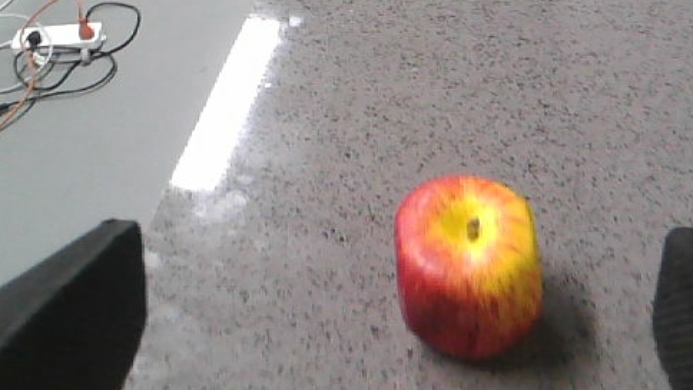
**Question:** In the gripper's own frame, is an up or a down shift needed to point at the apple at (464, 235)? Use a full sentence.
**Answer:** For pointing at the apple at (464, 235), the required vertical shift in the gripper frame is down.

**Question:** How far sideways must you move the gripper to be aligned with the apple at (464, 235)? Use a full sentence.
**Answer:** Relative to the jaws, the side-to-side position of the apple at (464, 235) is 2.6 centimeters to the right.

